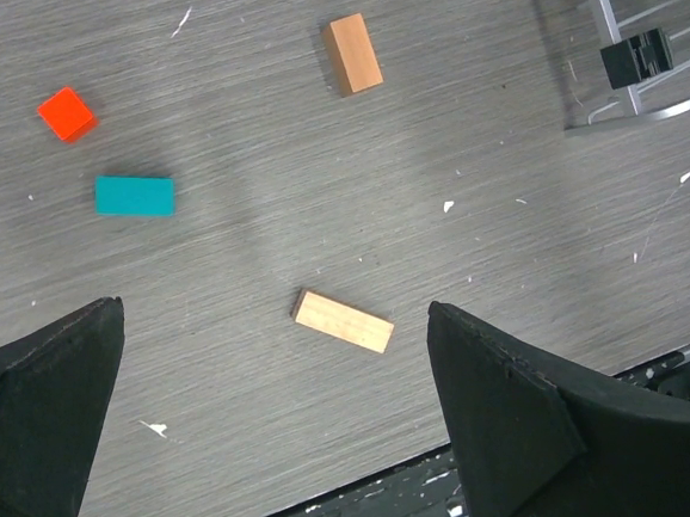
(1) After a pan to centre the dish rack at <639, 116> that stops halfway, on which side of centre does the dish rack at <639, 116> remain, right or left?
Solution: Right.
(2) With the gripper at the image centre, which of its sides is more likely to bump the dish rack at <639, 116>, right or left?
Solution: Right.
